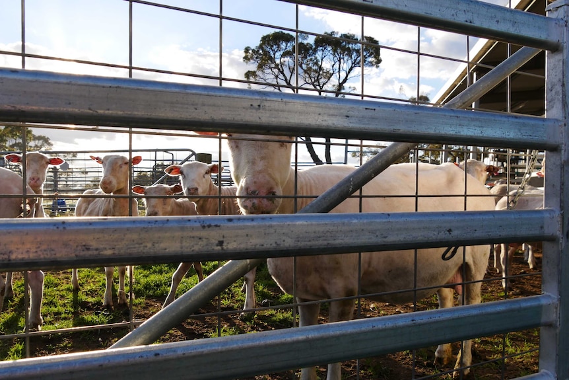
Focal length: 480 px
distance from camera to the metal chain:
146.3 cm
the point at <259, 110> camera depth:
69.5 cm
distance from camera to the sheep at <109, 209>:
259.4 cm
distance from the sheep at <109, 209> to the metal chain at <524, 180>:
202.8 cm
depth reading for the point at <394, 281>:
154.4 cm
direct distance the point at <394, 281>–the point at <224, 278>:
79.9 cm
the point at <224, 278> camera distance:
90.9 cm
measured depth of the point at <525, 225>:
79.2 cm
